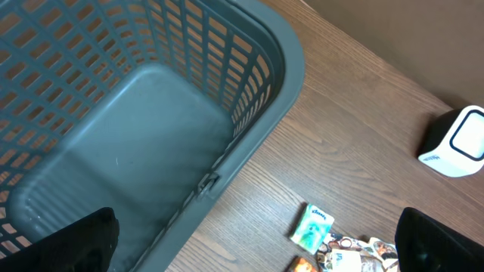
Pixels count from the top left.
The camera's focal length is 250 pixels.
[request] If the photo is rotated 180 degrees, on which side of the soft white-and-green Kleenex tissue pack does the white barcode scanner appear, left or right?
1) right
2) left
[reply] 2
[request] With pixel x increasing to the right, is the image centre's x minus the grey latticed plastic basket @ (150,84)'s x-coordinate positive or negative?
1) negative
2) positive
[reply] 2
[request] If you flipped this picture across its vertical axis, on which side of the white barcode scanner would the soft white-and-green Kleenex tissue pack be: left or right?
1) right
2) left
[reply] 1
